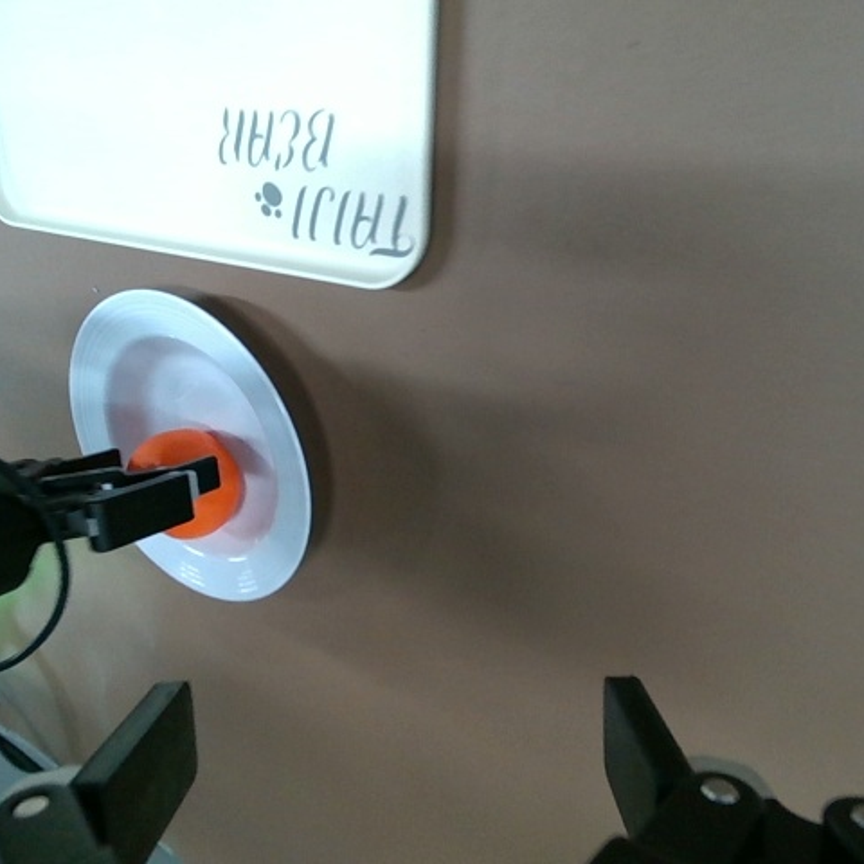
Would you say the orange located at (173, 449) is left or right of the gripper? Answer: Left.
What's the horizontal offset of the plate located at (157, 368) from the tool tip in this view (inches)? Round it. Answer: Left by 7 in.
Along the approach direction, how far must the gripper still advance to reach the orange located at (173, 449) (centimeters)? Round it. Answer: 29 cm.
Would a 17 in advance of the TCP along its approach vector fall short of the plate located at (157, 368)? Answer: No.
